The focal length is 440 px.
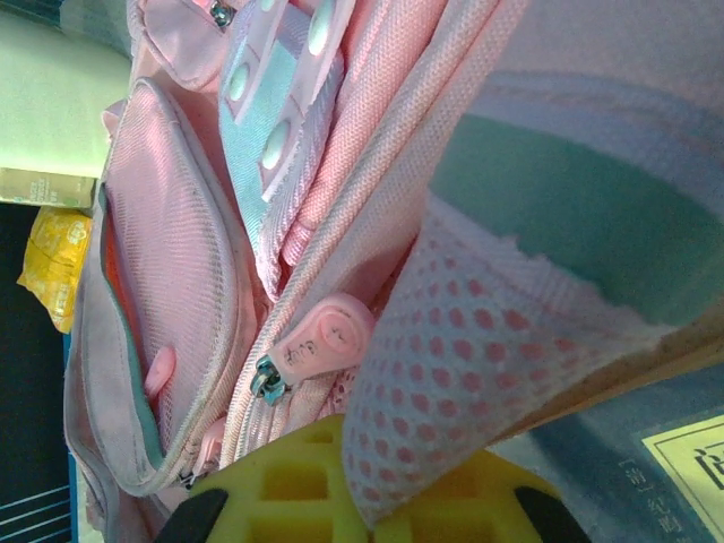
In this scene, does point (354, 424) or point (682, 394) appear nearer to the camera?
point (354, 424)

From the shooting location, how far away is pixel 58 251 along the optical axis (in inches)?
18.36

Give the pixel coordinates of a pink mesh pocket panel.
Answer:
[488,373]

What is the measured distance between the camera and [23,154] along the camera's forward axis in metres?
0.386

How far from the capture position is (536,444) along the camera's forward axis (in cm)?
15.2

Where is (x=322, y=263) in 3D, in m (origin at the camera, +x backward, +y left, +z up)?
(-0.102, 0.009, 0.003)

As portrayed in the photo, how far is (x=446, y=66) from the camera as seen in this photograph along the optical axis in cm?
8.4

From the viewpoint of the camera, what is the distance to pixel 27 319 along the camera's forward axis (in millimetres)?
569

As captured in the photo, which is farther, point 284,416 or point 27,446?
point 27,446

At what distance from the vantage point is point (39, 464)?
1.866ft

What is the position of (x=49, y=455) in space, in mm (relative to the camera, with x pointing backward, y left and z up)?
(-578, 415, -237)

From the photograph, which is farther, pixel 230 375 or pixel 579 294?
pixel 230 375

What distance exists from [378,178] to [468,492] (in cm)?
6.2

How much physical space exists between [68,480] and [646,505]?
0.696m

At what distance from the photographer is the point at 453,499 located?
60mm

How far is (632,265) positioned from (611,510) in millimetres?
132

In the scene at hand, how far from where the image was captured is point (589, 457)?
0.461 ft

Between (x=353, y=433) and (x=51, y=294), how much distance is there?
533 millimetres
